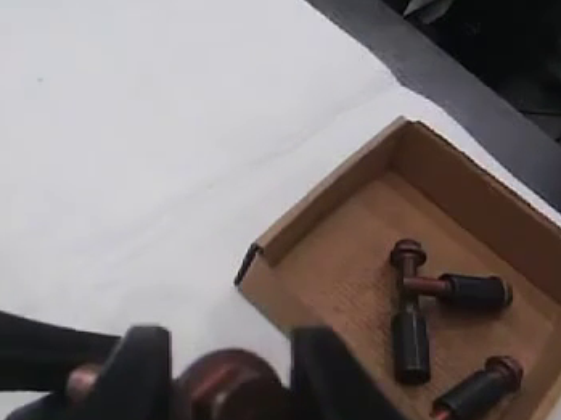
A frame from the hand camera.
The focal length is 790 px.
> What depth does the camera see the spot at x=349, y=293 at? Report lengths in centimeters. A rough figure will do. Leave out the unit.
44
> What's the z-distance of the spot at x=8, y=50 from the camera? Report lengths in centimeters. A rough figure will do. Leave out the unit.
47
> Compute the norm of the vector from the spot at x=8, y=50 to the spot at x=513, y=311. Report lengths in centimeters. A rough figure will do. Leave out the unit.
34
> Estimate how far the spot at x=167, y=28 lies from the spot at x=312, y=366 in the physical scene. Report lengths in centimeters. A rough figure will do. Leave out the unit.
46
> How much distance separates the camera from the spot at x=230, y=23? Report lengths in centimeters. A rough figure will do. Leave out the unit.
55
> Who's farther from the camera here, the spot at x=312, y=366 or the spot at x=441, y=317?
spot at x=441, y=317
> Work out how far the spot at x=513, y=311 is from the camera's viewpoint. Report lengths in centimeters. A rough figure will do. Leave out the unit.
48
